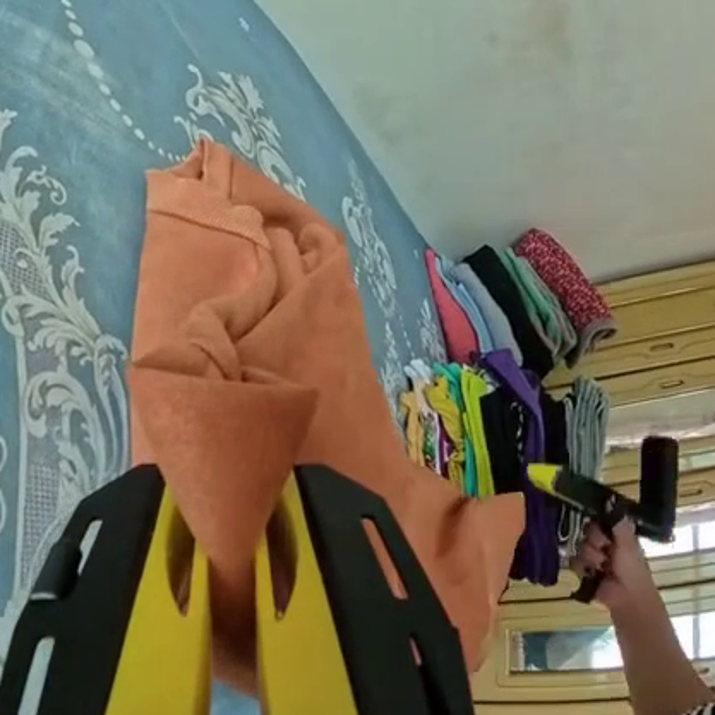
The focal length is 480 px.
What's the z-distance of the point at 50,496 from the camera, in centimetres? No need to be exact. Roughly 23 cm from the viewpoint.
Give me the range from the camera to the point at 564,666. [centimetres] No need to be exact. About 172 cm from the camera.
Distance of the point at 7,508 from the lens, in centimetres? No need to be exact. 20 cm from the camera.
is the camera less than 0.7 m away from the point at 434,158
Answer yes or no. No
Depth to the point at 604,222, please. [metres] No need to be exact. It's roughly 1.74 m from the lens.
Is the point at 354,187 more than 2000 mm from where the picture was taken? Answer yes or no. No
